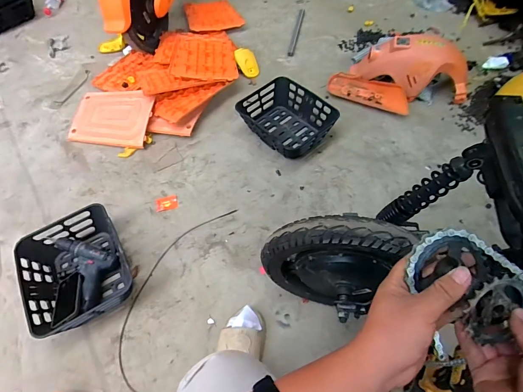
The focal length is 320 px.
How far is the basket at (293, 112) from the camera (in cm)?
119.5
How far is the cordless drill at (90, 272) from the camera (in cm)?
94.5
